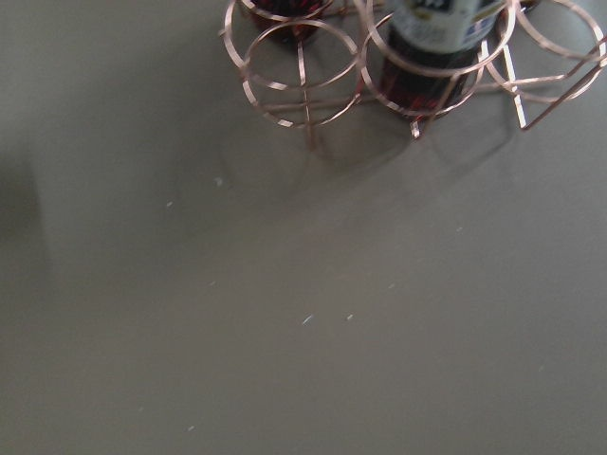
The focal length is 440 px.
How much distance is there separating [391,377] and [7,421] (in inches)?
12.19

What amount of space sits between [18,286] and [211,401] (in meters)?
0.188

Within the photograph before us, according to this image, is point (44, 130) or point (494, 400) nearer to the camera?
point (494, 400)

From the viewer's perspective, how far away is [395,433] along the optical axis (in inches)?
13.35

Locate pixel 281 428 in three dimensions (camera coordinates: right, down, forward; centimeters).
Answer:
(-1.8, 15.5, 34.3)

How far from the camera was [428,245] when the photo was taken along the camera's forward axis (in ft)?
1.178

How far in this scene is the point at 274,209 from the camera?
36.9 centimetres

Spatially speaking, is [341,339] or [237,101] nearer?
[341,339]

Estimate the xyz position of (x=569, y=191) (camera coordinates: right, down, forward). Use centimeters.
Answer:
(21.8, -3.1, 36.1)

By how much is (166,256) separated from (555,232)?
318mm

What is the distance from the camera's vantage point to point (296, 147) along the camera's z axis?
376 millimetres

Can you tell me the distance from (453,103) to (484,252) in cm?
12.2

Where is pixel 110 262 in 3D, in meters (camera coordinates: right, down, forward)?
(-0.161, 0.027, 0.368)

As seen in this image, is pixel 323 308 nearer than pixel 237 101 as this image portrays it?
Yes

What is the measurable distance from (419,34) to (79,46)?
1.008ft

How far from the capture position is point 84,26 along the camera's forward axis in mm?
402

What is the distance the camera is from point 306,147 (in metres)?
0.376

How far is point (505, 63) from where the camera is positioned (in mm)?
379

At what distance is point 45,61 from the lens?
0.398 m

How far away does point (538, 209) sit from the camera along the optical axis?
0.360 m

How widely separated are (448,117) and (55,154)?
1.117ft
